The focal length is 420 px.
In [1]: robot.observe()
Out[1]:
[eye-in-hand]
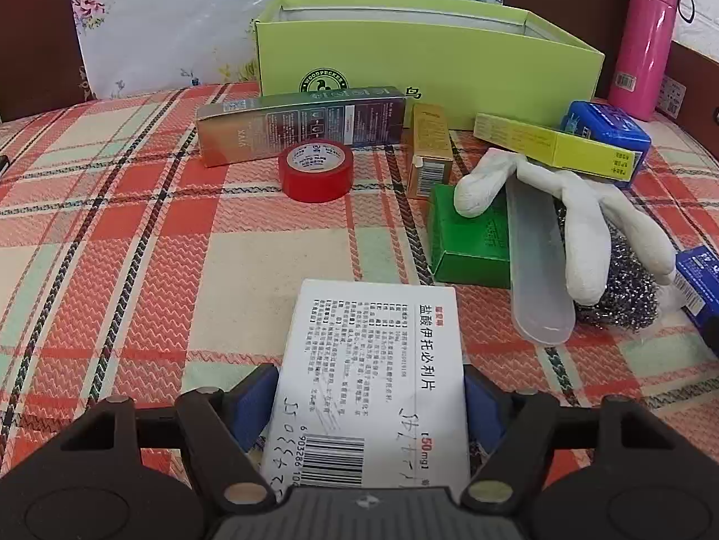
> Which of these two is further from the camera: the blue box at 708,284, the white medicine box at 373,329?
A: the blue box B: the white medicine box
A
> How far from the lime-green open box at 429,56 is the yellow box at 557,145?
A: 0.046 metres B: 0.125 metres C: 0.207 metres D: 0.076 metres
B
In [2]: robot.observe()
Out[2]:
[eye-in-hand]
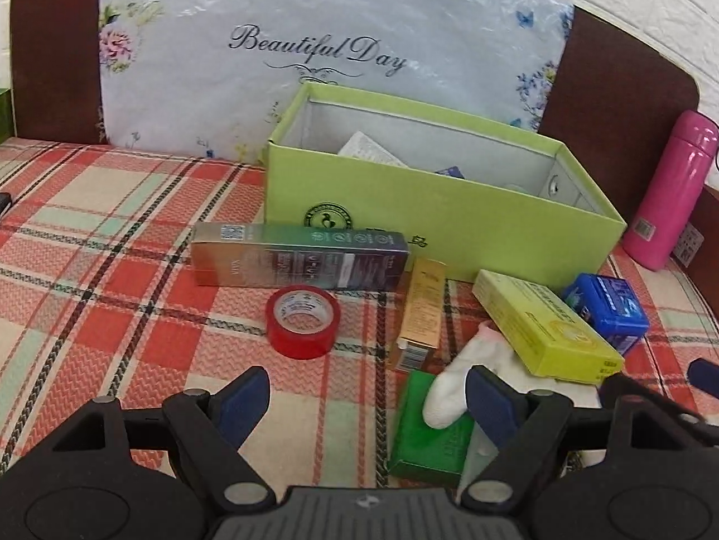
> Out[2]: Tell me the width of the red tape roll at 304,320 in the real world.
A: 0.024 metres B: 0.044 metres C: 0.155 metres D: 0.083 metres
B
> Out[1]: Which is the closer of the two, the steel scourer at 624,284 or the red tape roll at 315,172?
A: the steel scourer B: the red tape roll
A
